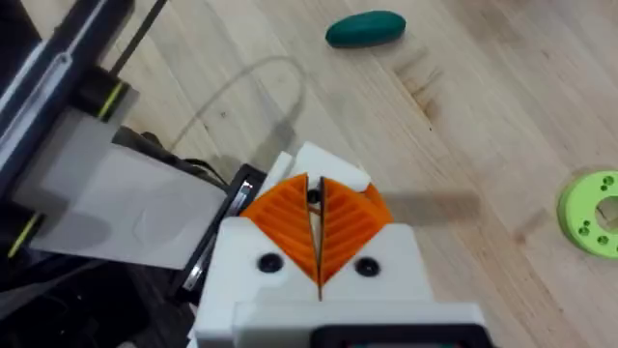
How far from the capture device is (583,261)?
1.231 feet

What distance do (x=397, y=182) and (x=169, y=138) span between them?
0.29m

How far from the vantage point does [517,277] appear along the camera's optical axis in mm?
383

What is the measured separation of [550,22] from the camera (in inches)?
15.76

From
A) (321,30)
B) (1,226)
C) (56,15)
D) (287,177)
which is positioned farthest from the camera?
(56,15)

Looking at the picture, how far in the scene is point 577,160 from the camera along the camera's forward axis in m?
0.38

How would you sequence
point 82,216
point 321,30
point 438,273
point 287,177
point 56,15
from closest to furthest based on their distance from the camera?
point 82,216 → point 287,177 → point 438,273 → point 321,30 → point 56,15

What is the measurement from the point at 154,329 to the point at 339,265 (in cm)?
152.4

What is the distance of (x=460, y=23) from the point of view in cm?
41.4

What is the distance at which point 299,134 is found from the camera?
0.43 metres

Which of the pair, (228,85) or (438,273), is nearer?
(438,273)

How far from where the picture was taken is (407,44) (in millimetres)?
420

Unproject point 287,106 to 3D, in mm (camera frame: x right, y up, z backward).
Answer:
(-32, 77, -434)

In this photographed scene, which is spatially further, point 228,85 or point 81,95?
point 228,85

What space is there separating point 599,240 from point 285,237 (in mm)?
386

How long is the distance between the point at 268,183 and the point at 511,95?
0.32 m

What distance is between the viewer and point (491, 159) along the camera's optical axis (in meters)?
0.40

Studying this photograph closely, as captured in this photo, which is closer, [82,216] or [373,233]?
[373,233]

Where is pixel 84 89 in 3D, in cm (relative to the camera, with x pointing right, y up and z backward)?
(-8.8, 3.1, -13.5)

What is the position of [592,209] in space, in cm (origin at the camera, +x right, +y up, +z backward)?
(28.5, -4.1, -36.0)

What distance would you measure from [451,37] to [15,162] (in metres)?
0.42

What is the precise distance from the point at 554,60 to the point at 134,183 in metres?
0.44

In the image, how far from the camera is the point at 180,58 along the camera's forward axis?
0.46 meters
